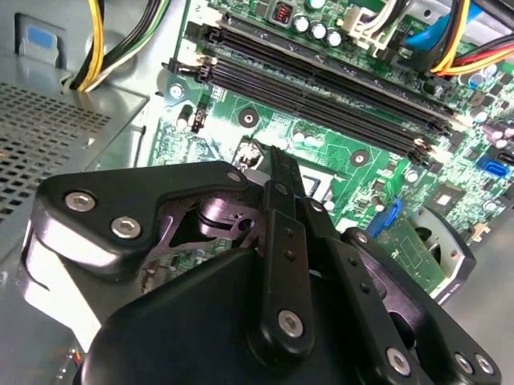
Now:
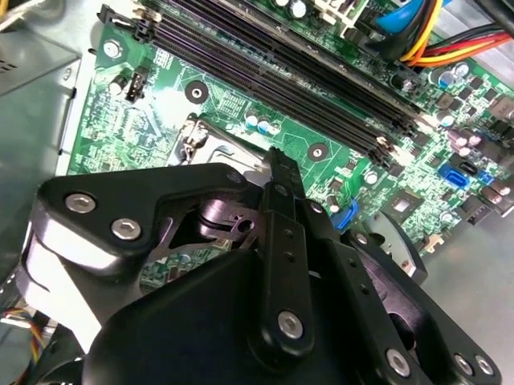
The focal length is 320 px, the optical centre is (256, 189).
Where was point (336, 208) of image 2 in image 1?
[382, 207]
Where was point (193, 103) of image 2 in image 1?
[246, 127]
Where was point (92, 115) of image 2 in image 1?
[161, 147]
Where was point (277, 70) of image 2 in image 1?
[317, 91]
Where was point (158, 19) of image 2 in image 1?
[214, 62]
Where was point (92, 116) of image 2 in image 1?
[161, 148]
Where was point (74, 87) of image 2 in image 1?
[144, 125]
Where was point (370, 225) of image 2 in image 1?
[416, 220]
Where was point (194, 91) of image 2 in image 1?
[246, 117]
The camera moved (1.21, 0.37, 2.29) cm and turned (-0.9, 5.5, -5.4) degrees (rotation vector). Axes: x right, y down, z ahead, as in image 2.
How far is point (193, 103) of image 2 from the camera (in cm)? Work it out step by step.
Same point in image 1: (246, 127)
Lens distortion: small
With the camera's turn undone = (246, 127) rotated by (0.9, -5.5, 5.4) degrees = (221, 119)
Disparity in x = 221 − 193 = 28 px
Pixels from centre = 221 − 256 = -35 px
Depth = (focal length × move right − pixels from centre × move ahead) / disparity = (320 × 1.21 − (-35) × 2.29) / 28 = (387.2 − (-80.15)) / 28 = 467.35 / 28 = 16.7 cm
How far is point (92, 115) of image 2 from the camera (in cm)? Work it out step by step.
Same point in image 1: (161, 147)
Lens distortion: small
With the camera's turn undone = (161, 147) rotated by (0.9, -5.5, 5.4) degrees = (131, 130)
Disparity in x = 131 − 92 = 39 px
Pixels from centre = 131 − 256 = -125 px
Depth = (focal length × move right − pixels from centre × move ahead) / disparity = (320 × 1.21 − (-125) × 2.29) / 39 = (387.2 − (-286.25)) / 39 = 673.45 / 39 = 17.3 cm
